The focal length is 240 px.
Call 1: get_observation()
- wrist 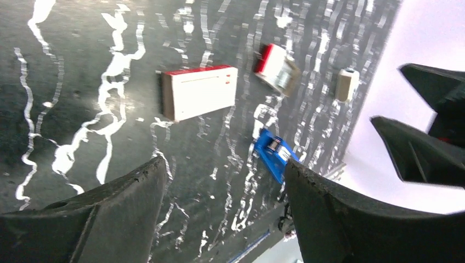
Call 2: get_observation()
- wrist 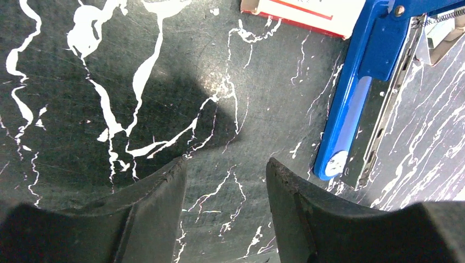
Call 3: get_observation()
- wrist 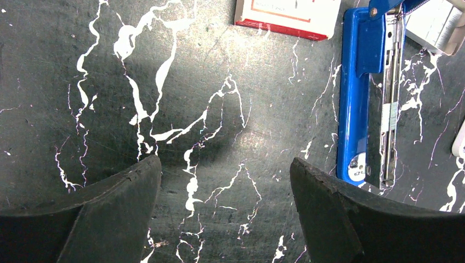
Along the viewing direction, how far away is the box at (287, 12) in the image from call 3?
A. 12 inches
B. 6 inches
B
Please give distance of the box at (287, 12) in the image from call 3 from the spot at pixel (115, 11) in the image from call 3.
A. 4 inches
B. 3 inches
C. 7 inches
A
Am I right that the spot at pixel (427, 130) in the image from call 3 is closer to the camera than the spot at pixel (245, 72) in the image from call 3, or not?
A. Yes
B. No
B
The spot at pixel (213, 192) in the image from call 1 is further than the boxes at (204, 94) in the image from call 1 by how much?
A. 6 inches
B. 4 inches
B
